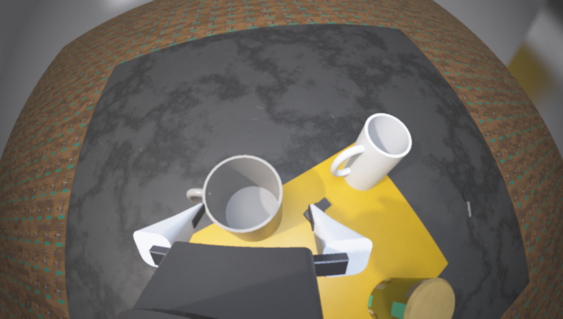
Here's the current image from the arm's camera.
how far do I still have to push forward to be even with the key at pixel (467,200)
I need it in centimetres. Answer in a sentence.
Along where the gripper points, the separation between its tips and the key at pixel (467,200) is 14.0 cm.
Determine if the end effector, advanced 20 cm along its pointing direction, would still be short of the mug at pixel (370,157).
Nope
camera to the mug at pixel (243,197) distance pls
I need it in centimetres. Answer in a sentence.
Along the camera's viewing axis, the mug at pixel (243,197) is 31.4 cm out.
How far does the hand need to go straight ahead to be even with the plug at pixel (320,205) (centimetres)? Answer in a sentence.
The gripper's remaining advance to be level with the plug at pixel (320,205) is 14.5 cm.
Is the plug at pixel (320,205) right of the gripper or left of it? Answer in a sentence.
The plug at pixel (320,205) is positioned to the gripper's right.
If I want the fingers aimed exactly at the key at pixel (467,200), how do I shift them without going forward (centimetres)? Answer in a sentence.
In the plane perpendicular to the gripper's axis, the tool must move to align with the key at pixel (467,200) by 38.7 cm right and 9.2 cm down.
